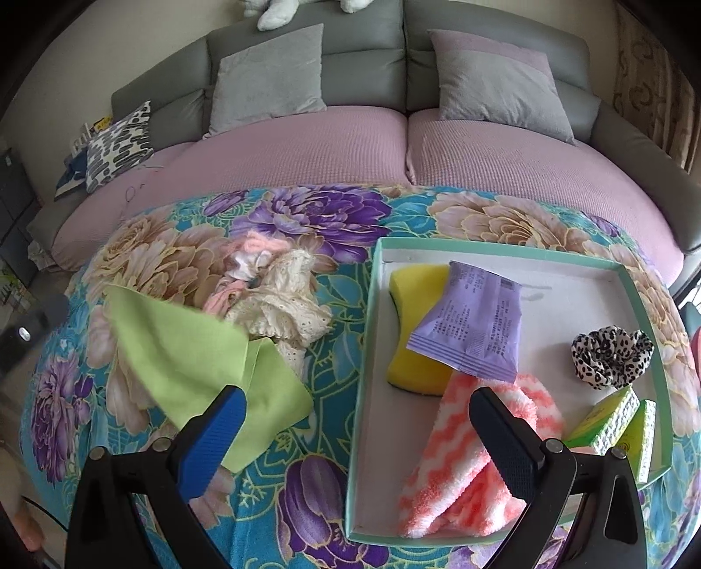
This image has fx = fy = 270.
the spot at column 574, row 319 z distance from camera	0.194 metres.
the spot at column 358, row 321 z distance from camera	0.224 metres.
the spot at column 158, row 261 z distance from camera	0.300 metres.
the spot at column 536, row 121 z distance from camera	0.455 metres.
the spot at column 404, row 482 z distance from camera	0.150 metres.
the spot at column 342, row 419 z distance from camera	0.181 metres.
